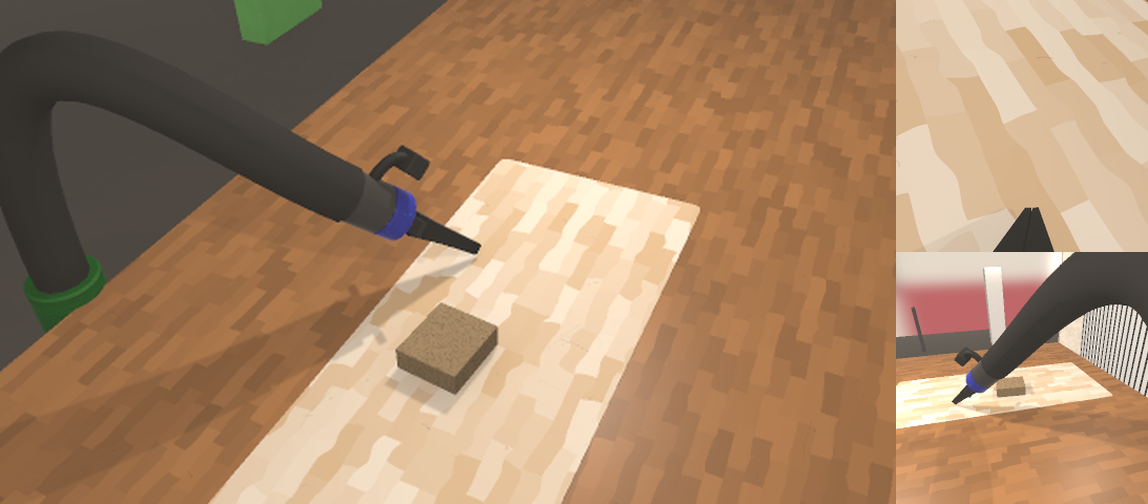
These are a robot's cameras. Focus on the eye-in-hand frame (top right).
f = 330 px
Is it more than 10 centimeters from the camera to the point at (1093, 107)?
yes
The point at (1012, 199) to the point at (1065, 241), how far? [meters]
about 0.032 meters
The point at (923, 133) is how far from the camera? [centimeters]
about 18.3 centimeters
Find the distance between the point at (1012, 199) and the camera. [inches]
about 6.4 inches
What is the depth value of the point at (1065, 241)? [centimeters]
about 15.2 centimeters
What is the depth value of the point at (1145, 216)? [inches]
about 6.5 inches
